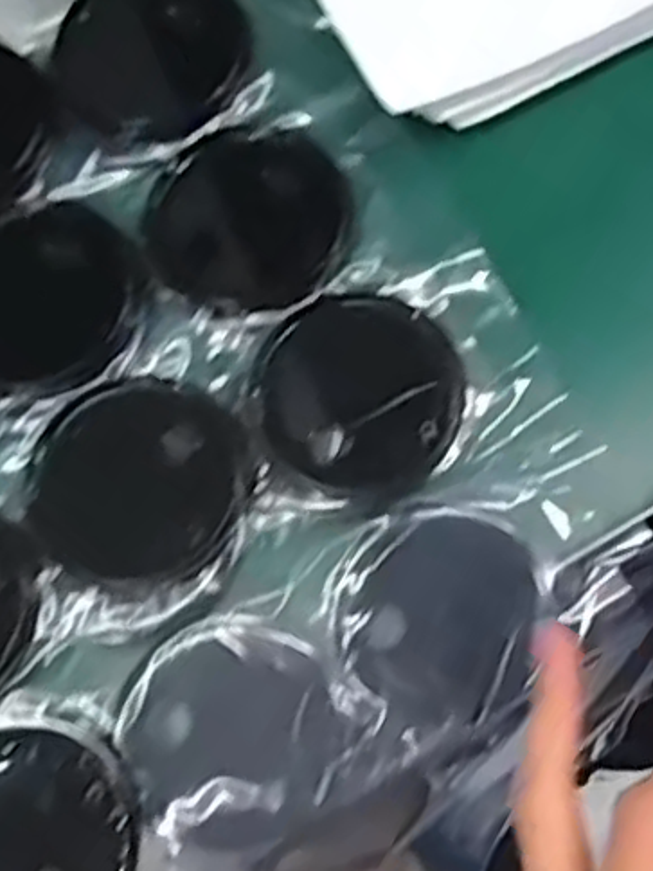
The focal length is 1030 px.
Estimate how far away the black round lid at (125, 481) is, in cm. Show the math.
Edge pixels: (30, 481), (252, 481)
Physical span ≈ 8.0 cm
Apparent span = 252 - 30 = 222 px
Depth = focal length · physical span / apparent span = 1030 · 8.0 / 222 = 37.1 cm
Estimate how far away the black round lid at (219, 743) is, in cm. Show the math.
Edge pixels: (228, 615), (228, 870)
Physical span ≈ 8.7 cm
Apparent span = 870 - 615 = 255 px
Depth = focal length · physical span / apparent span = 1030 · 8.7 / 255 = 35.1 cm
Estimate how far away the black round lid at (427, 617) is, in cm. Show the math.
Edge pixels: (438, 512), (438, 723)
Physical span ≈ 7.3 cm
Apparent span = 723 - 512 = 211 px
Depth = focal length · physical span / apparent span = 1030 · 7.3 / 211 = 35.6 cm
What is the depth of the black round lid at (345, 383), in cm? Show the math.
Edge pixels: (252, 394), (466, 394)
Physical span ≈ 8.0 cm
Apparent span = 466 - 252 = 214 px
Depth = focal length · physical span / apparent span = 1030 · 8.0 / 214 = 38.5 cm
